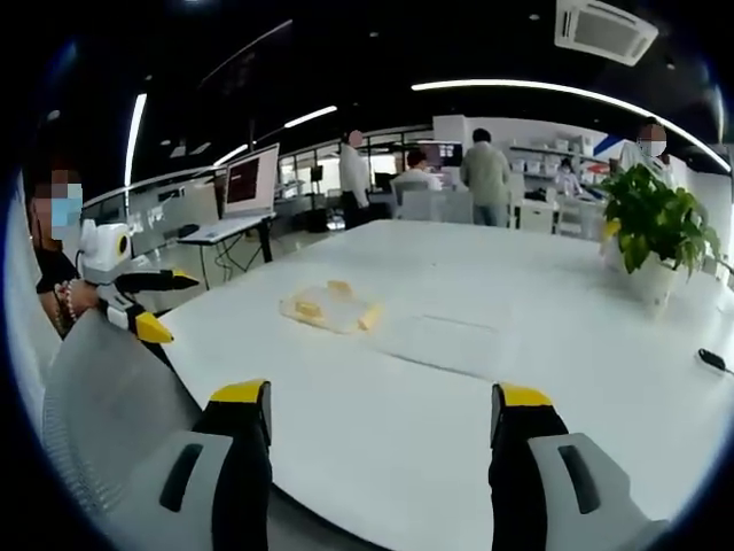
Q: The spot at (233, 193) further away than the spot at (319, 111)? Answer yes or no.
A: no
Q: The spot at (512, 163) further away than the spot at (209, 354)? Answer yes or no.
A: yes
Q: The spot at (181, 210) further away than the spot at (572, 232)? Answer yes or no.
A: yes
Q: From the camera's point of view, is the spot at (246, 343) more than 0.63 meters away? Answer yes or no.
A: no
